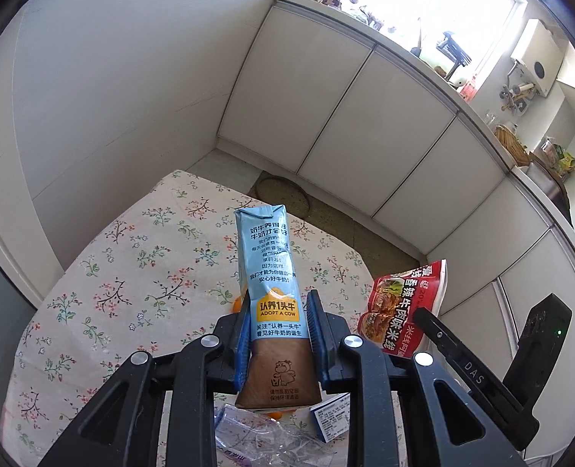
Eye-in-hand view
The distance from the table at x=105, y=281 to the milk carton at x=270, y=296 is 11.0 inches.
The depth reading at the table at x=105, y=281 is 9.6 inches.
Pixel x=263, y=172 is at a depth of 41.1 inches.
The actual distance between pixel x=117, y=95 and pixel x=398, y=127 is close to 34.7 inches.
